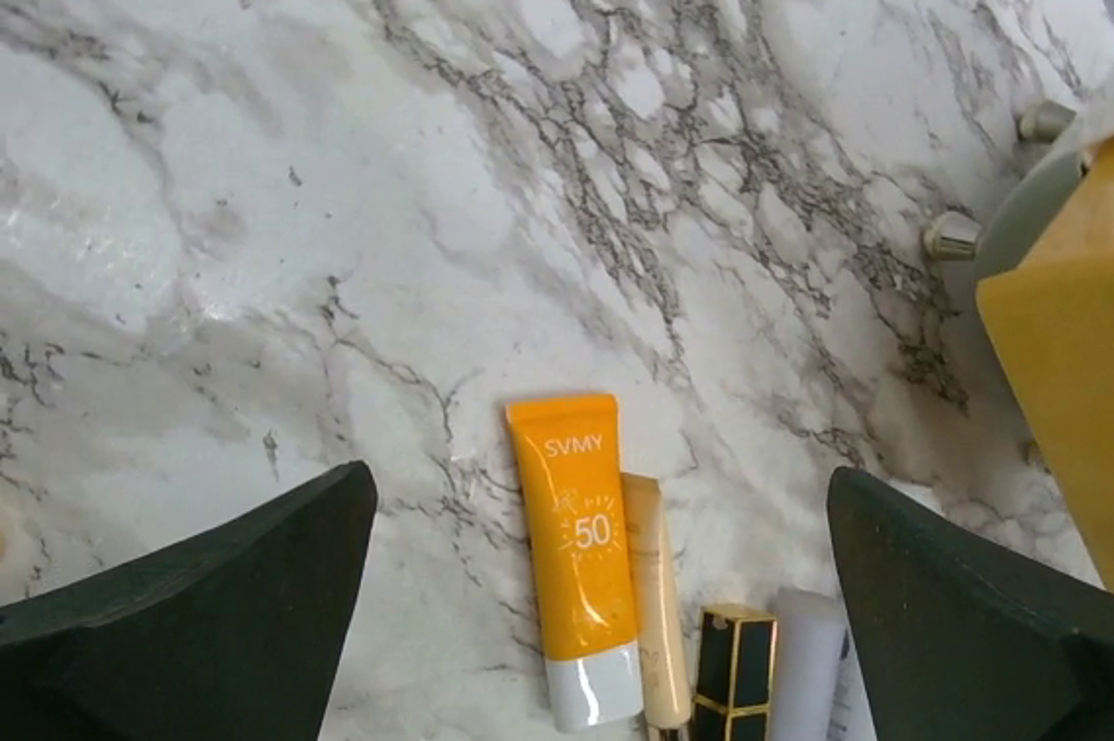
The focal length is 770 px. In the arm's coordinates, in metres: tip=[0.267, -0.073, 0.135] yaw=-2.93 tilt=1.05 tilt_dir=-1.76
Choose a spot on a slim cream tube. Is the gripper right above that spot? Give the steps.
Slim cream tube: at (669, 700)
Going straight down, the gripper lands at: (400, 460)
Offset right in the picture ≈ 0.099 m
Offset up in the picture ≈ -0.092 m
Picture right, in the arm's axes = (cos(yaw), sin(yaw)) = (cos(-2.93), sin(-2.93)) = (-0.978, -0.210)
Picture up, in the arm's axes = (-sin(yaw), cos(yaw)) = (0.210, -0.978)
Move = offset right × picture right + offset up × picture up = 0.099 × (-0.978, -0.210) + (-0.092) × (0.210, -0.978) = (-0.116, 0.069) m
Target = tip + move = (0.267, -0.073) + (-0.116, 0.069) = (0.151, -0.004) m
Length of the move = √((-0.116)² + 0.069²) = 0.135 m
Lined up (within 0.02 m)? 0.135 ≥ 0.02, so no
